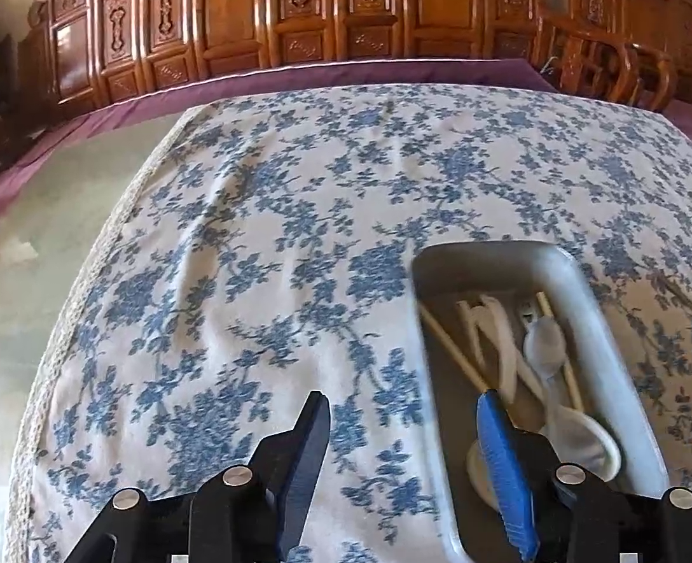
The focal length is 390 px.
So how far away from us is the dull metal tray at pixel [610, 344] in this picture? Approximately 7.8 inches.
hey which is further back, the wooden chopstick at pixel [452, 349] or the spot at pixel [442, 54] The spot at pixel [442, 54].
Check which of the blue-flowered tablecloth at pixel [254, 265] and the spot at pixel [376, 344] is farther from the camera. The blue-flowered tablecloth at pixel [254, 265].
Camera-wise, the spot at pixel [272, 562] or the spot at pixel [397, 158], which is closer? The spot at pixel [272, 562].
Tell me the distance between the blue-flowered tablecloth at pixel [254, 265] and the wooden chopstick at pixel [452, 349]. Approximately 7.5 inches.
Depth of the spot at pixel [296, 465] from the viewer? Approximately 3.3 inches.
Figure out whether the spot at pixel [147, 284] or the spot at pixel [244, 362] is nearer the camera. The spot at pixel [244, 362].
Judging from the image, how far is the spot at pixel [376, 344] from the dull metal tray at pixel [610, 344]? Approximately 6.3 inches.
